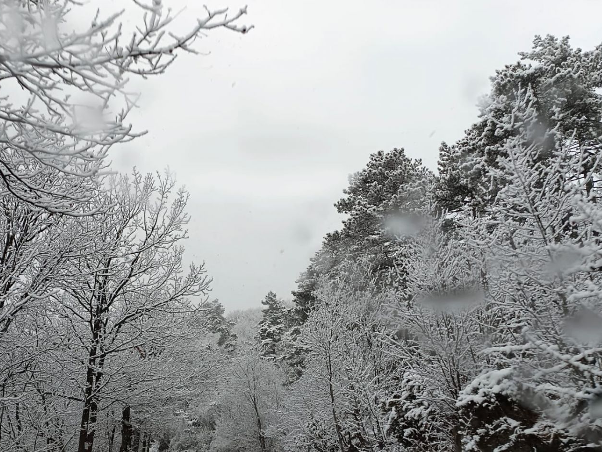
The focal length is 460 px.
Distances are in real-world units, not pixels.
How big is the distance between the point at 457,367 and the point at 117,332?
9450mm

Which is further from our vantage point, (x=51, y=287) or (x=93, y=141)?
(x=51, y=287)

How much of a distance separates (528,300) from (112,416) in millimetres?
16513

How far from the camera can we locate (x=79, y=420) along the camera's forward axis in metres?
14.7

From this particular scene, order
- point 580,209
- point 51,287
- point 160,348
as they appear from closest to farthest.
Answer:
1. point 580,209
2. point 51,287
3. point 160,348

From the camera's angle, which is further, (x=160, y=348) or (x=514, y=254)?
(x=160, y=348)

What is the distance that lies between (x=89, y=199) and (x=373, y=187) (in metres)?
18.2

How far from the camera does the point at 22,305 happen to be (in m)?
6.67

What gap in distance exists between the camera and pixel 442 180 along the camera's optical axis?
17.6m

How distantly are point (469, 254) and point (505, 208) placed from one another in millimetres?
1470

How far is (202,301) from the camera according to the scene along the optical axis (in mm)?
15012

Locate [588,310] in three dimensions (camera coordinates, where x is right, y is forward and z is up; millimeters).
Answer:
(3302, 5795, -1015)

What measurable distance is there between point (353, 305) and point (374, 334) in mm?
3184

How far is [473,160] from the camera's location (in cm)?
1447

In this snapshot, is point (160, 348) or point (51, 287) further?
point (160, 348)

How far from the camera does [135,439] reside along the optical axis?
21002 mm

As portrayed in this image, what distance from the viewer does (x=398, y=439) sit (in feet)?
36.8

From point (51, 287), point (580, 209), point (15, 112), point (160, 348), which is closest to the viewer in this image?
point (15, 112)

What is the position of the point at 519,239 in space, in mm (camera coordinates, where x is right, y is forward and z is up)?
(3014, 6936, -220)

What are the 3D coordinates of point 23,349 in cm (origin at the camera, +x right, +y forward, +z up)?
(-580, 874, -257)

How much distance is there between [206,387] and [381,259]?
10740mm

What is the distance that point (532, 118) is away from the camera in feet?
25.2

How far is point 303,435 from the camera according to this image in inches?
806
